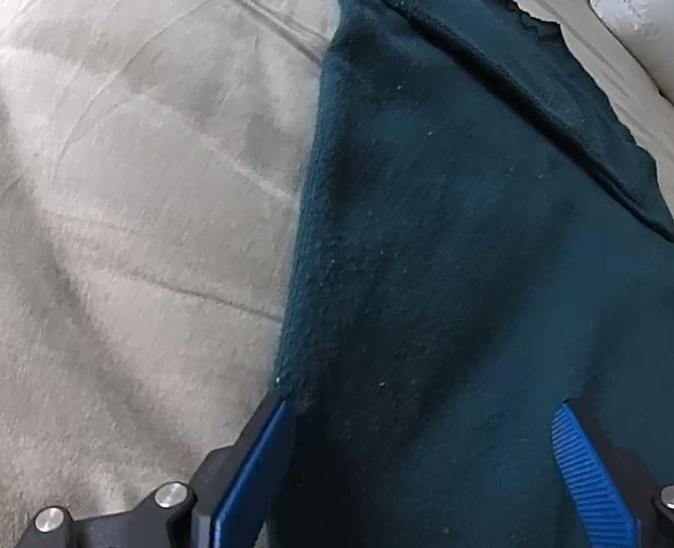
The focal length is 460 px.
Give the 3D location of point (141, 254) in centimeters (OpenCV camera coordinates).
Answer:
(-5.6, -0.6, 12.4)

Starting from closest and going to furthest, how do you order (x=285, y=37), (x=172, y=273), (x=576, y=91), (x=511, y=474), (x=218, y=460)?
1. (x=218, y=460)
2. (x=172, y=273)
3. (x=511, y=474)
4. (x=285, y=37)
5. (x=576, y=91)

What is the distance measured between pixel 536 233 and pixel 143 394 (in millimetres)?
213

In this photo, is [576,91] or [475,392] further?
[576,91]

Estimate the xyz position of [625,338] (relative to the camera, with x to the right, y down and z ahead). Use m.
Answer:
(0.185, 0.042, 0.253)

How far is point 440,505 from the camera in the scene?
0.135 meters

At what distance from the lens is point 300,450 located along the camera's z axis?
0.397 feet

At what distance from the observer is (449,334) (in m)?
0.166

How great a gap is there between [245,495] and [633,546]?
7.2 centimetres

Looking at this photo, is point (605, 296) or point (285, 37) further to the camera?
point (605, 296)

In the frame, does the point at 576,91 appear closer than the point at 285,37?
No

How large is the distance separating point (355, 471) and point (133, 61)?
156mm

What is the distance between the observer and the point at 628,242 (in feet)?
1.090

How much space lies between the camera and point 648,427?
0.748 feet

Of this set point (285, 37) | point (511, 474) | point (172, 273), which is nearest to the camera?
point (172, 273)

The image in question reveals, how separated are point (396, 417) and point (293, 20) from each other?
185 mm

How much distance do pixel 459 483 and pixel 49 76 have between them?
0.647 feet

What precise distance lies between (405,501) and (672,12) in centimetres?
143.8

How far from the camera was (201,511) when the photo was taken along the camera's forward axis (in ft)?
0.238

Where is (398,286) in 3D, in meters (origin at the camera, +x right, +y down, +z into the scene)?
(0.022, 0.004, 0.162)

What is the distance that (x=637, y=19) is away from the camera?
0.930 meters

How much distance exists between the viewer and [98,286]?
0.375 feet

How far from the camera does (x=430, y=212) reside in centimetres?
18.9
